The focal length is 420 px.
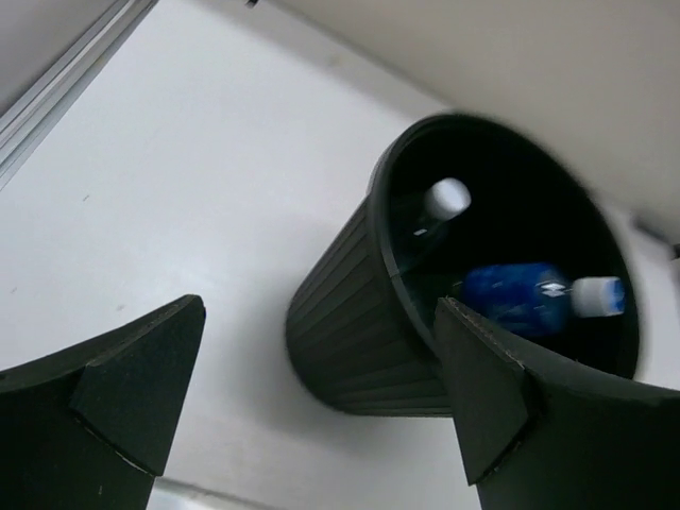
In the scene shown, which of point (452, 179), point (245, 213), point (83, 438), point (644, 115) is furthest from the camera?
point (644, 115)

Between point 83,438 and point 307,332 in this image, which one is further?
point 307,332

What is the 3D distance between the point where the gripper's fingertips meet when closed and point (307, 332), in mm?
248

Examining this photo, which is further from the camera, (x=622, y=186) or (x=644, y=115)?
(x=622, y=186)

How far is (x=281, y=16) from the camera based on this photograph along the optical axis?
670mm

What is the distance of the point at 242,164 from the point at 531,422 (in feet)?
1.668

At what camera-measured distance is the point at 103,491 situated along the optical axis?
89 mm

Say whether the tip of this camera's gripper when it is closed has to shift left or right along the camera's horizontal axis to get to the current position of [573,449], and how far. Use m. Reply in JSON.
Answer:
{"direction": "right", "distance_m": 0.042}

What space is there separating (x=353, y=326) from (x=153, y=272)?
25.6cm

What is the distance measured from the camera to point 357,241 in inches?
10.86

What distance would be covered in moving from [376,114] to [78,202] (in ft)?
1.471

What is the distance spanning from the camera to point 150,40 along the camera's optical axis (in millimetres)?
553

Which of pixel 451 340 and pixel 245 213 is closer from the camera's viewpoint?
pixel 451 340

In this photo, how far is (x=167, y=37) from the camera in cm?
56.6

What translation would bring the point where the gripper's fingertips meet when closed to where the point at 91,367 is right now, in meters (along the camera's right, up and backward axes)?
(-0.043, -0.005, 0.066)

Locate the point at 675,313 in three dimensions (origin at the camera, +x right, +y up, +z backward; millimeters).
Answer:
(660, -105, -793)

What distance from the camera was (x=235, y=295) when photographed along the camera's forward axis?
0.469 metres

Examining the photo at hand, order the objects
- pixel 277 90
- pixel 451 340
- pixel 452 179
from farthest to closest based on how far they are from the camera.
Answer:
pixel 277 90, pixel 452 179, pixel 451 340

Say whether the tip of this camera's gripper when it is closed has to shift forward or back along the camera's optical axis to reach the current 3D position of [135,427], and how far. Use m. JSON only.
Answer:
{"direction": "back", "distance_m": 0.047}

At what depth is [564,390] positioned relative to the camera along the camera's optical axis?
67 millimetres

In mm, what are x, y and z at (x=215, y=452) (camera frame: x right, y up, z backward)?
(-114, -188, -403)

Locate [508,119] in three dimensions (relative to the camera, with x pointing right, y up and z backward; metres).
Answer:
(0.327, 0.259, -0.769)

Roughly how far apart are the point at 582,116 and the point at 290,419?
696 mm

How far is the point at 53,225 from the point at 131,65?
0.787ft

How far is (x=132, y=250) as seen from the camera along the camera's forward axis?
444mm

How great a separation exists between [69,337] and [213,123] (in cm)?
30.8

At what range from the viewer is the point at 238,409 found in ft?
1.397
